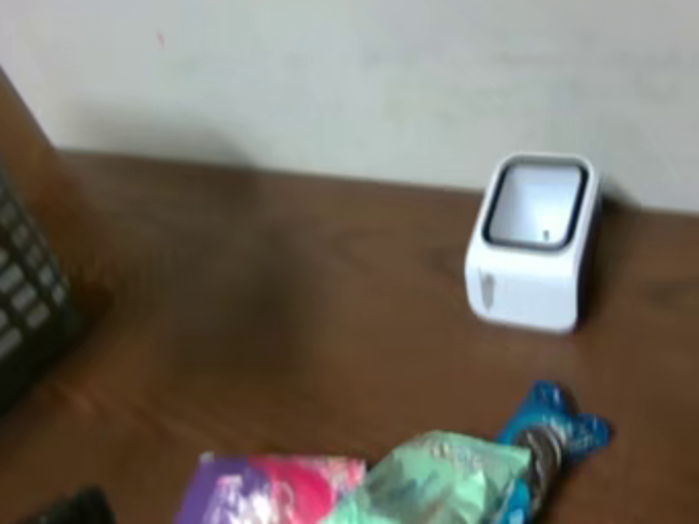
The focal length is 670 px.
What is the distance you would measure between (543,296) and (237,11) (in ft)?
1.381

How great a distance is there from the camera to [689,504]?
0.365 m

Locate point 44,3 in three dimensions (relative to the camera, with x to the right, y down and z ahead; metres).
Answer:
(-0.351, -0.301, 0.838)

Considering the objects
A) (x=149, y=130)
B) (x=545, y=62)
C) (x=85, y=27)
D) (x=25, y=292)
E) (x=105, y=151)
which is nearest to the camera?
(x=545, y=62)

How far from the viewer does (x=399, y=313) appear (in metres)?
0.564

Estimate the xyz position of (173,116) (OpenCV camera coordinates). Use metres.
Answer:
(-0.210, -0.177, 0.855)

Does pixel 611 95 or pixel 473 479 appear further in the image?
pixel 611 95

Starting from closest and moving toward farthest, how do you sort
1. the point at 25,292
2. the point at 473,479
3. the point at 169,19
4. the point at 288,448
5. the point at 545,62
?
1. the point at 473,479
2. the point at 288,448
3. the point at 545,62
4. the point at 25,292
5. the point at 169,19

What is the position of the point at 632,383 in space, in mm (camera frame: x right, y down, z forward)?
(197, 84, 440)

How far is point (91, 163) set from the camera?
97.8 centimetres

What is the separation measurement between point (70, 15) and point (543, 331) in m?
0.666

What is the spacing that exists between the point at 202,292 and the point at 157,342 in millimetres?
66

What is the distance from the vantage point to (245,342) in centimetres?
59.7

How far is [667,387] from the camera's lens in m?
0.428

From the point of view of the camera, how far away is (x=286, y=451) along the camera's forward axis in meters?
0.492

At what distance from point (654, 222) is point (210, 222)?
46.6 centimetres

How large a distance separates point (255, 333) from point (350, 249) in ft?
0.405

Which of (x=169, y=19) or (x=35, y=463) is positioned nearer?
(x=35, y=463)

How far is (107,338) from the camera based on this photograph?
2.167ft

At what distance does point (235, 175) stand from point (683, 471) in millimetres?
608

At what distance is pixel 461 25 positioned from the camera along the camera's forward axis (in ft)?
1.817

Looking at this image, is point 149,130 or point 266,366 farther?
point 149,130

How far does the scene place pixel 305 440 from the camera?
493 mm
